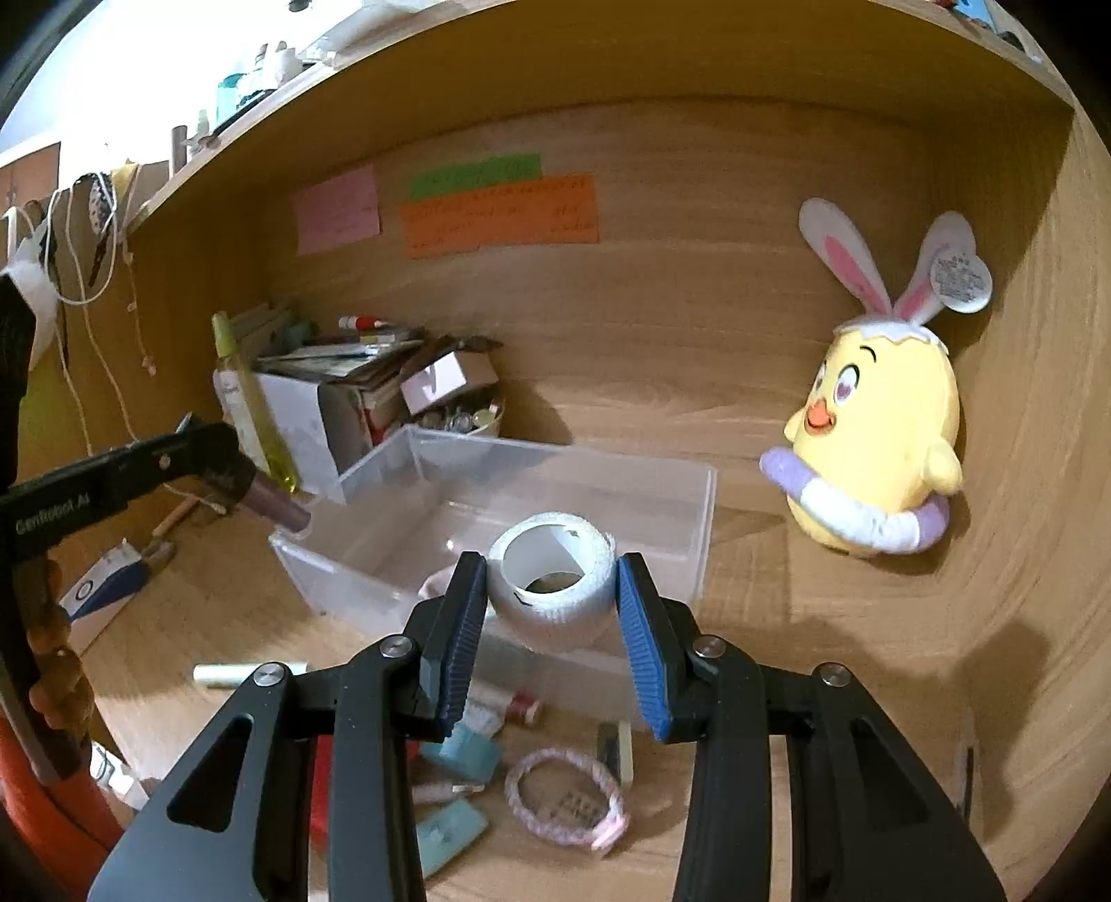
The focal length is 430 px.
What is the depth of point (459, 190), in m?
0.355
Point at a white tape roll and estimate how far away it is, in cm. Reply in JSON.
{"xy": [553, 568], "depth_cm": 13.5}
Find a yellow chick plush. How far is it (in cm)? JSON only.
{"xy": [869, 467], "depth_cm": 21.5}
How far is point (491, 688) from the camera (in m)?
0.213
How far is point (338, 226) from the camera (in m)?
0.409
